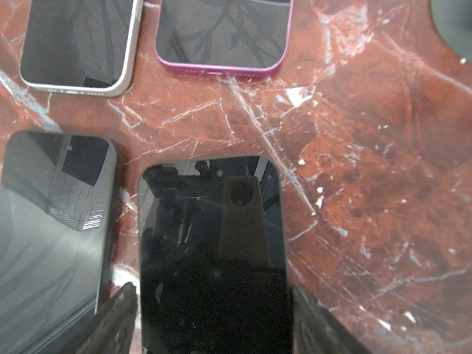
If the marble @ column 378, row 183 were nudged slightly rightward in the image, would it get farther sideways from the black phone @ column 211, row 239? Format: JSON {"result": "yes"}
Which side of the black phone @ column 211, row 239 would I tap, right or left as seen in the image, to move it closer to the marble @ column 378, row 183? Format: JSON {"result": "left"}
